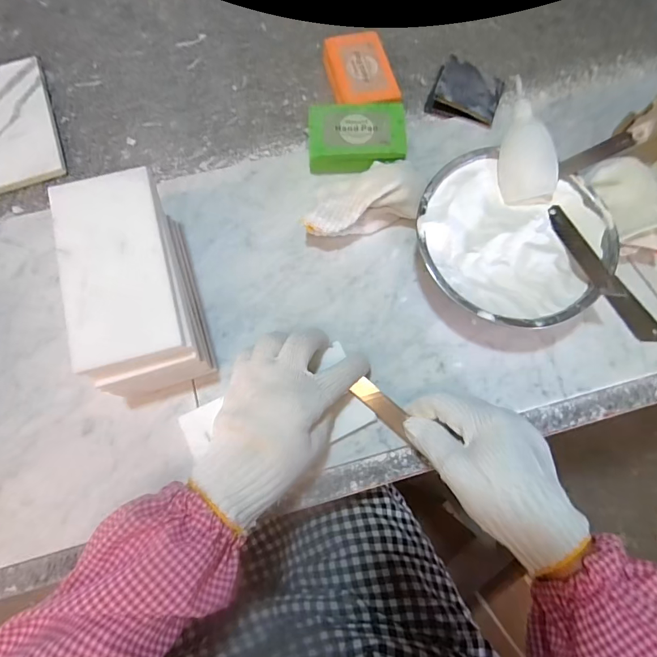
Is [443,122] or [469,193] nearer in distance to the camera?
[469,193]

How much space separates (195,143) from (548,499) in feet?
1.481

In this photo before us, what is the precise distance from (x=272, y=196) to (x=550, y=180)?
25.5 centimetres

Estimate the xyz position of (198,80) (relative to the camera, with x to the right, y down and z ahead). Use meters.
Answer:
(-0.146, -0.279, 0.466)

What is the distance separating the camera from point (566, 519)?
0.257 m

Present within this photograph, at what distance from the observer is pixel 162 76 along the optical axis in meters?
0.468

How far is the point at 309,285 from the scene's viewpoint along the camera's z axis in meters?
0.388

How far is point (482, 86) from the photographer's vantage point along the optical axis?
1.481 feet

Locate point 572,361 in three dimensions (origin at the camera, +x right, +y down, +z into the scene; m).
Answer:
(0.222, 0.030, 0.377)

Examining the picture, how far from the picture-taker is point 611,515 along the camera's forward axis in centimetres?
111.7

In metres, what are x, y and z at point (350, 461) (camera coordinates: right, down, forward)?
(0.019, 0.111, 0.347)

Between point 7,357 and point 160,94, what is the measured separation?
0.317 meters

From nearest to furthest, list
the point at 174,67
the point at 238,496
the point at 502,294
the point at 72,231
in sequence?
the point at 238,496, the point at 72,231, the point at 502,294, the point at 174,67

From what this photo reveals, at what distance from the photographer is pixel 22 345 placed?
1.202ft

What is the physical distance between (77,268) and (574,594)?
0.385 metres

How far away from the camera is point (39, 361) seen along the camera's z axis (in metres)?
0.364

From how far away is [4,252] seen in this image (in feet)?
1.266

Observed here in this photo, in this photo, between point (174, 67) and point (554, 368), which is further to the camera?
point (174, 67)

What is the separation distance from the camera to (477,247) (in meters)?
0.352

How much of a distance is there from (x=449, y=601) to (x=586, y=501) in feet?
3.199

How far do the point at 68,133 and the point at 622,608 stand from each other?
0.611m

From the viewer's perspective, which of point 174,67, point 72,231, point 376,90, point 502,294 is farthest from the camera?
point 174,67
